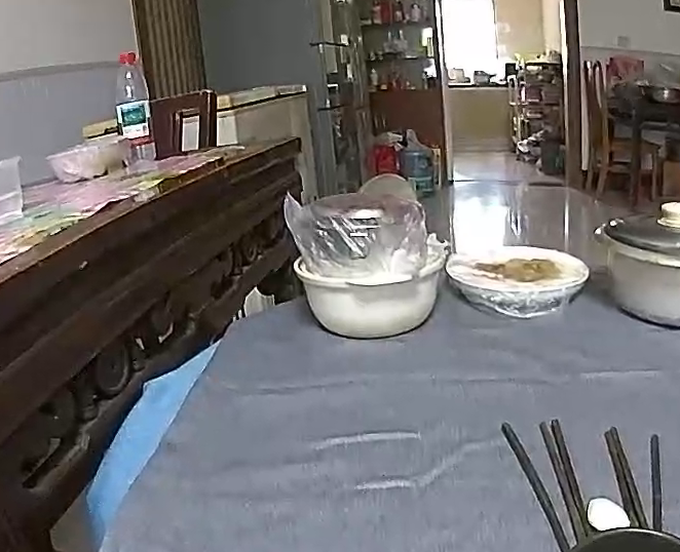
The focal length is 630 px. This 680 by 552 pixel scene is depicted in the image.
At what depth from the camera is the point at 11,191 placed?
0.840 meters

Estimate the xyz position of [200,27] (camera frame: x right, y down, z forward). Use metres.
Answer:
(-0.735, -1.381, 3.178)

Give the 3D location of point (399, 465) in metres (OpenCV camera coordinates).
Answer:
(0.049, 0.157, 0.506)

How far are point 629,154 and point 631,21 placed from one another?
1.128m

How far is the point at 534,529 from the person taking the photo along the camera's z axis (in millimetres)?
412

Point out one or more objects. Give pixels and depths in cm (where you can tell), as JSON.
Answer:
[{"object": "grey cloth", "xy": [368, 544], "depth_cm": 41.7}, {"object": "plastic bag", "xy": [356, 237], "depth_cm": 72.3}, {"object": "lidded metal pot", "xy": [676, 267], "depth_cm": 68.6}, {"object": "white spoon", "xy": [609, 513]}]

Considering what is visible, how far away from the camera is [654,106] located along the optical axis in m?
3.889

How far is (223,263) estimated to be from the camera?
0.916 meters

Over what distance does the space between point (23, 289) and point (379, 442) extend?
0.337m

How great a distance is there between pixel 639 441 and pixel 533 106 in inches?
195.58

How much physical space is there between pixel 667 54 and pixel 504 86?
1382mm

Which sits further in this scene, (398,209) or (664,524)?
(398,209)

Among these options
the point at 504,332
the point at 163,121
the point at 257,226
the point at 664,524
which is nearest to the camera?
the point at 664,524

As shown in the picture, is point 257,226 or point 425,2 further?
point 425,2

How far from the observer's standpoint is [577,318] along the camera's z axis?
0.764m

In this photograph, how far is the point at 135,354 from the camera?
677 millimetres

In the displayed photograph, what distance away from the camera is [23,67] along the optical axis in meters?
1.883

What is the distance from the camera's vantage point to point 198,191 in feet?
2.702
